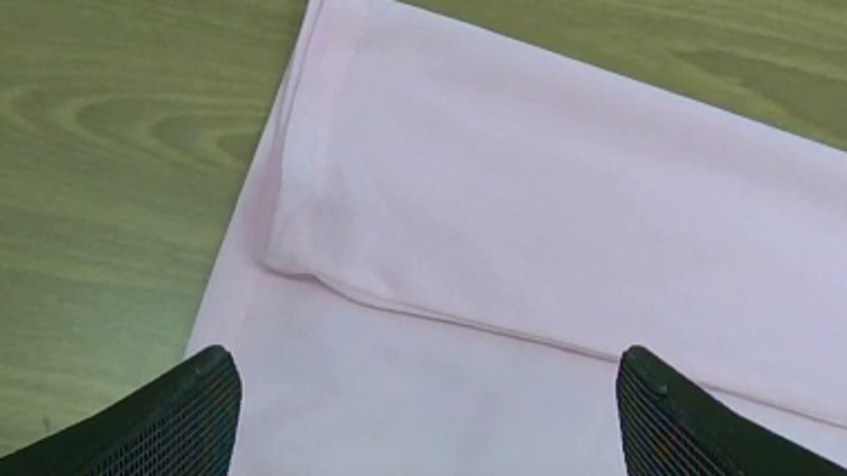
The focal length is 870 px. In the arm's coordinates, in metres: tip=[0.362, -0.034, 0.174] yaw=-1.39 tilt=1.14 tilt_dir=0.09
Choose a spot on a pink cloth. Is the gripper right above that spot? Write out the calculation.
Pink cloth: pixel (481, 214)
Where the gripper would land: (358, 431)
Gap right in the image: about 0.043 m
Gap up in the image: about 0.078 m
Image right, in the arm's axes = (cos(yaw), sin(yaw)) = (cos(-1.39), sin(-1.39)) = (0.180, -0.984)
Image up, in the arm's axes = (-sin(yaw), cos(yaw)) = (0.984, 0.180)
Move = gap right * image right + gap up * image up = 0.043 * (0.180, -0.984) + 0.078 * (0.984, 0.180) = (0.084, -0.028) m
New position = tip + move = (0.362, -0.034) + (0.084, -0.028) = (0.446, -0.062) m
Distance to move = sqrt(0.084^2 + (-0.028)^2) = 0.089 m
Lined up (within 0.02 m)? 0.089 >= 0.02, so no
